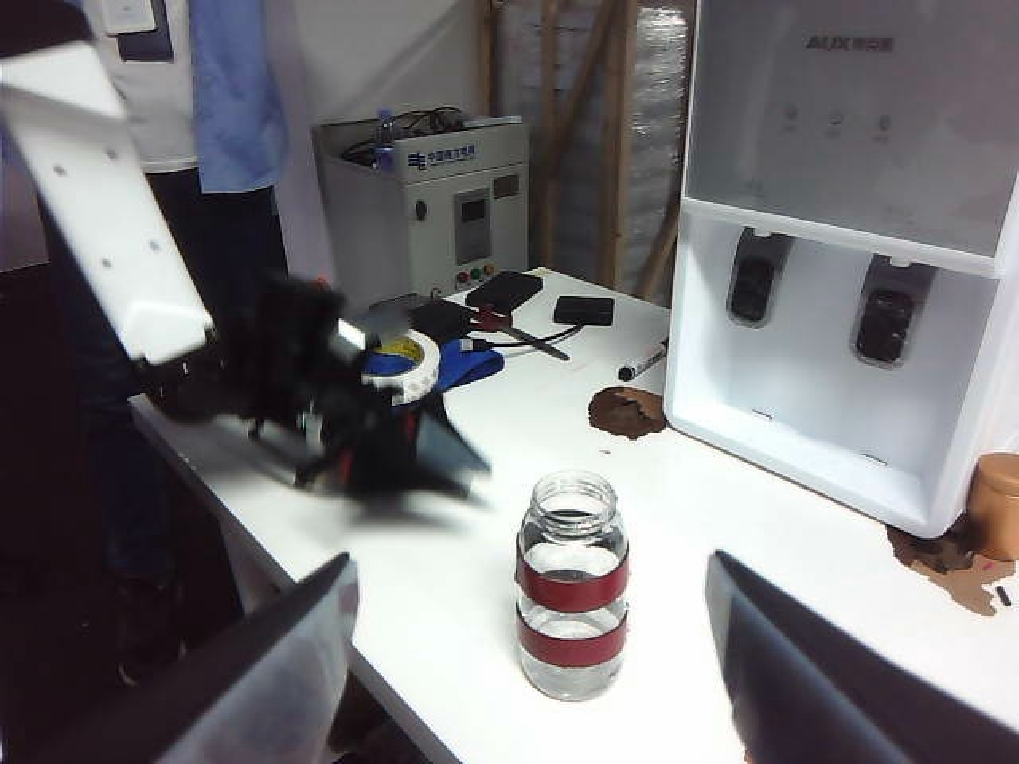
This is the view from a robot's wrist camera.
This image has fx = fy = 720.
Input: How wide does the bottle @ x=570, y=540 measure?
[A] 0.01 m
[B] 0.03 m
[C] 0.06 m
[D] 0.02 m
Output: C
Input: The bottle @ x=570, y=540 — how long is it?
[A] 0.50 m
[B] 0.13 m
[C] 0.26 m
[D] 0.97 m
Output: B
